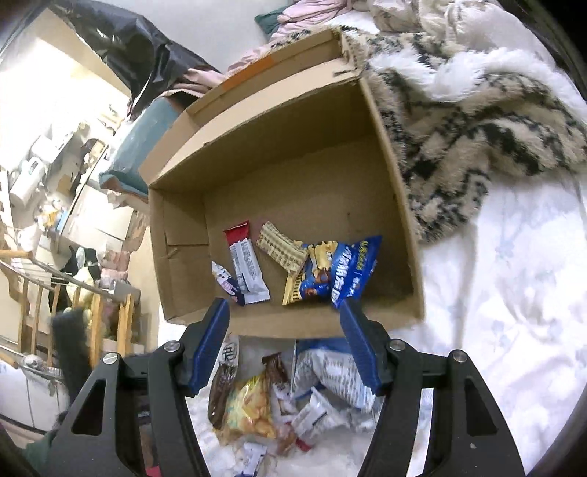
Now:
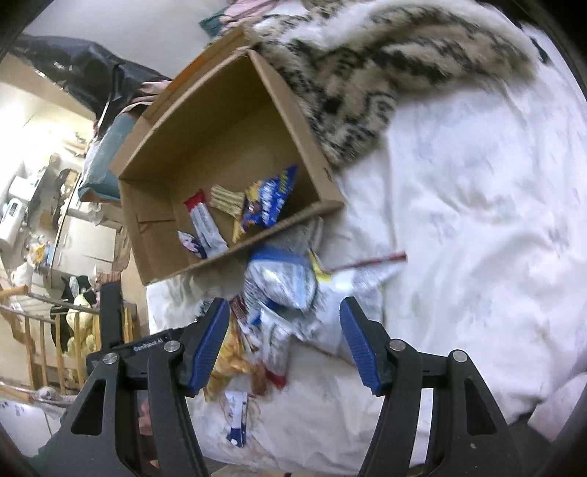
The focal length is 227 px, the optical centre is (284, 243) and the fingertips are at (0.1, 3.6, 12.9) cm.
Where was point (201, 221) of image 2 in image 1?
[243, 260]
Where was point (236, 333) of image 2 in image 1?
[266, 394]
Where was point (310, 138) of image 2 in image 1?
[406, 213]
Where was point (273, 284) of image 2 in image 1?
[335, 380]
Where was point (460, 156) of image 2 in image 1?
[534, 266]
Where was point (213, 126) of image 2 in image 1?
[279, 151]
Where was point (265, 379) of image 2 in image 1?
[291, 443]
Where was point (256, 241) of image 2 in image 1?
[325, 329]
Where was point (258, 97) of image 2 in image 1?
[343, 132]
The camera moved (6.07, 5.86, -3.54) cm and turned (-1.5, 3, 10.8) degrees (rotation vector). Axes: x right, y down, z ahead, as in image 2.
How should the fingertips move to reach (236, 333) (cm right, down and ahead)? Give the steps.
Same point in image 1: (266, 394)
Lens distortion: too large to triangulate
Estimated depth ≈ 25.6 cm
Right of the camera ≈ -5.8 cm
Down from the camera ≈ 10.9 cm
From the fingertips = (right, down, depth) − fingertips = (-5.8, 10.9, 25.6) − (0.1, 3.6, 12.9) = (-5.9, 7.3, 12.7) cm
Between the fingers? no
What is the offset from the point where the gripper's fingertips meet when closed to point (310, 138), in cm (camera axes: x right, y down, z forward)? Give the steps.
Same point in image 1: (406, 213)
Lens distortion: too large to triangulate
Estimated depth ≈ 21.2 cm
Right of the camera ≈ 2.7 cm
Down from the camera ≈ -10.8 cm
From the fingertips = (right, down, depth) − fingertips = (2.7, -10.8, 21.2) − (0.1, 3.6, 12.9) = (2.6, -14.4, 8.3) cm
Between the fingers? no
